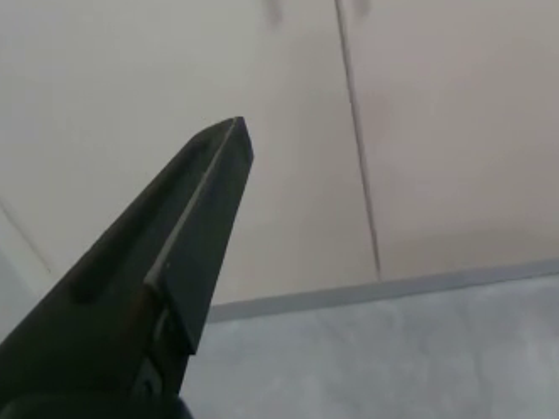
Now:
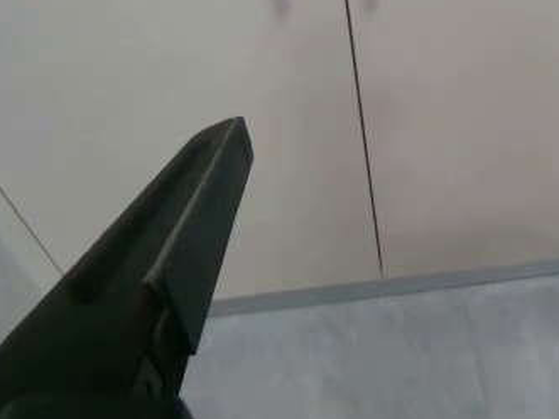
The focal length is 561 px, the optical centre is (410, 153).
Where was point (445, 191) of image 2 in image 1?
[440, 194]
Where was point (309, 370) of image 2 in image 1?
[309, 374]
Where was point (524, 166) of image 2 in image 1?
[519, 167]
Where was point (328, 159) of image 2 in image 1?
[324, 164]
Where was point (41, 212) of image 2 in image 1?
[39, 220]
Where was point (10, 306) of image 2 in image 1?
[10, 315]
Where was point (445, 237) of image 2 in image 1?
[441, 239]
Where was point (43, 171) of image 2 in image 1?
[40, 180]
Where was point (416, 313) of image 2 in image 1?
[415, 315]
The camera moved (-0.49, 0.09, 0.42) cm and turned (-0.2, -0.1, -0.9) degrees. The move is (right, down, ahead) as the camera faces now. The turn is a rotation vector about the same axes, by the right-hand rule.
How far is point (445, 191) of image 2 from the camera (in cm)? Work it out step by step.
Match in image 1: (440, 194)
Lens distortion: small
Without the rotation = (440, 194) rotated by (0.2, 0.1, 0.9) degrees = (440, 193)
Disparity in x = 440 - 445 = -5 px, too small to triangulate
Estimated depth ≈ 67.6 cm
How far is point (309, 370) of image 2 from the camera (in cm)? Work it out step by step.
Match in image 1: (309, 374)
Lens distortion: small
Without the rotation = (309, 374) rotated by (0.2, 0.1, 0.9) degrees = (307, 370)
Disparity in x = 307 - 309 = -2 px, too small to triangulate
Estimated depth ≈ 79.1 cm
